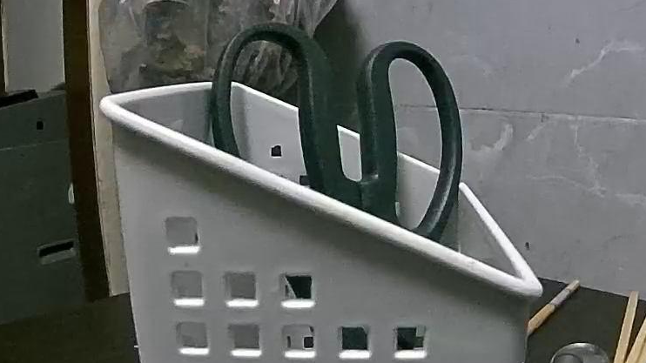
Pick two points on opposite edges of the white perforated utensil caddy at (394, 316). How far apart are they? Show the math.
Actual size ≈ 6.8 cm
Endpoints: (140, 356), (539, 294)
Apparent size = sqrt((539 - 140)^2 + (356 - 294)^2) = 404 px
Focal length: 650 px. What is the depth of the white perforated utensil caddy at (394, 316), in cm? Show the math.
Depth = focal length * actual size / apparent size = 650 * 6.8 / 404 = 10.9 cm
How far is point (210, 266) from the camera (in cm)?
10.3
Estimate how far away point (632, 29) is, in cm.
44.6
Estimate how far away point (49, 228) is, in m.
1.084
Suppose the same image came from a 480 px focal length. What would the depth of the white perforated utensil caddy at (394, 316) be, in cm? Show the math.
Depth = focal length * actual size / apparent size = 480 * 6.8 / 404 = 8.1 cm
